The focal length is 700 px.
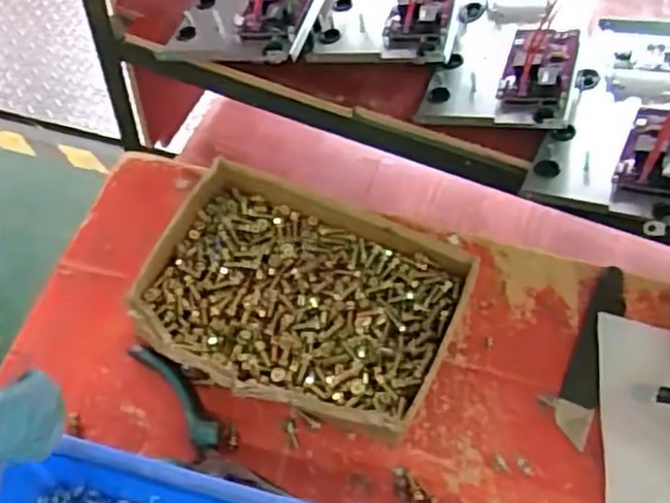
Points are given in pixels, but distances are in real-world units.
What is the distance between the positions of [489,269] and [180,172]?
266 millimetres

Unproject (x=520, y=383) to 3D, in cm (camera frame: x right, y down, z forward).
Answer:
(13.2, 9.5, 50.1)

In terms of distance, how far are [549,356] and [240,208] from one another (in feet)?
0.841

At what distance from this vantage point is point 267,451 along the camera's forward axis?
0.468 m

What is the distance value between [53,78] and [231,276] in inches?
53.74

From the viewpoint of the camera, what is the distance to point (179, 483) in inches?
14.39

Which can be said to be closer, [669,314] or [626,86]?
[669,314]

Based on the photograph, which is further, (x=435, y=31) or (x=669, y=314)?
(x=435, y=31)

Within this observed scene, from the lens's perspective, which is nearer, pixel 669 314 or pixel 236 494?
pixel 236 494

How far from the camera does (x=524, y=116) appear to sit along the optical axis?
0.828 metres

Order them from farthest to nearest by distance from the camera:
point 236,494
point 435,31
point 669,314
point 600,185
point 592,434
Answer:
point 435,31
point 600,185
point 669,314
point 592,434
point 236,494

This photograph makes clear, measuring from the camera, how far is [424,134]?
0.896 m

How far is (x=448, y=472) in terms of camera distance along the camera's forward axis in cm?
46.3

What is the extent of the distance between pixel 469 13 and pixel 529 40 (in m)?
0.134

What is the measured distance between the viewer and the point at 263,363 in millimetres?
477

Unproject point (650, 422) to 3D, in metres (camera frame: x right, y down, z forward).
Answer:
(0.213, 0.115, 0.474)

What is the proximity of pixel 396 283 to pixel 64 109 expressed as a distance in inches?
52.11

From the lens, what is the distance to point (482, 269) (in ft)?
1.811

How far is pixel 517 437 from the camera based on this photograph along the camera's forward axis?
1.576 ft

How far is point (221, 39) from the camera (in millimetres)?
893

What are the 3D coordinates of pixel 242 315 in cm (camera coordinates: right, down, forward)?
(-6.5, 4.6, 49.7)

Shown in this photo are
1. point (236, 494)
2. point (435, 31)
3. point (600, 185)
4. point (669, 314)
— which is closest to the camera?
point (236, 494)

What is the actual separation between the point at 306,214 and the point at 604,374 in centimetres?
24.7
